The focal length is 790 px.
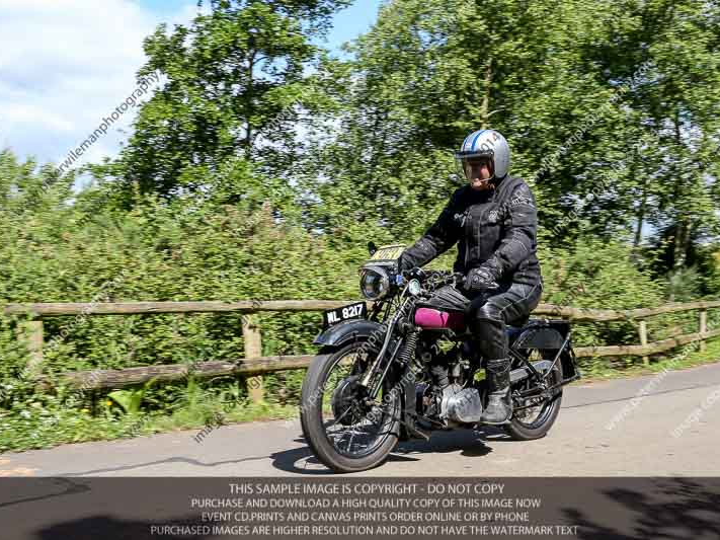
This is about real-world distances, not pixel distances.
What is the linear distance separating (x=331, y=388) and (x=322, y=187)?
61.8 ft

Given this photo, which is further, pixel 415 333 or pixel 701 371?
pixel 701 371

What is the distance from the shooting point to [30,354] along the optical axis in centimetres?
689

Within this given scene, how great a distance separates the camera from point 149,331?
27.2ft

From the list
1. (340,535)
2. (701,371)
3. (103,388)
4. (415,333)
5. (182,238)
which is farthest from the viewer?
(701,371)

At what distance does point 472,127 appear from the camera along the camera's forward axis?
2609 centimetres

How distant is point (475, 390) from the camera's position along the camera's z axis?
588 cm

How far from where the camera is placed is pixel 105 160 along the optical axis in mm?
23768

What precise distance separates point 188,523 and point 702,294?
23417 millimetres

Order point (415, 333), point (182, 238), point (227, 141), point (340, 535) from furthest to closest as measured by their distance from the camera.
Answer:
point (227, 141) > point (182, 238) > point (415, 333) > point (340, 535)

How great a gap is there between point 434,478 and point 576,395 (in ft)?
16.0

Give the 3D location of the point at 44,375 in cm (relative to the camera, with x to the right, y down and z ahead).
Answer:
(-277, 92, 692)

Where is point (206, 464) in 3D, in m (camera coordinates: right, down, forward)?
(-1.11, 1.40, 5.67)

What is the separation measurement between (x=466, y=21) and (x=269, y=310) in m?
19.9

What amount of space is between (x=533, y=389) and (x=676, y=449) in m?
1.21

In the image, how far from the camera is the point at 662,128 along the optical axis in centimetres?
2540

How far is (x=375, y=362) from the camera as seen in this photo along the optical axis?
17.6 ft

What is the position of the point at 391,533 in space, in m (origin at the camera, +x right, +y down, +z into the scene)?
(0.17, 1.39, 4.15)

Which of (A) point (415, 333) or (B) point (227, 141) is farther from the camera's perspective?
(B) point (227, 141)

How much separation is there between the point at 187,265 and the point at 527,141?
1926 centimetres

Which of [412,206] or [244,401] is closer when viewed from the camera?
[244,401]

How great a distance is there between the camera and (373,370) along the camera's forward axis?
5363mm

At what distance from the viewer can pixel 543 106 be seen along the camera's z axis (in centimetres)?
2528
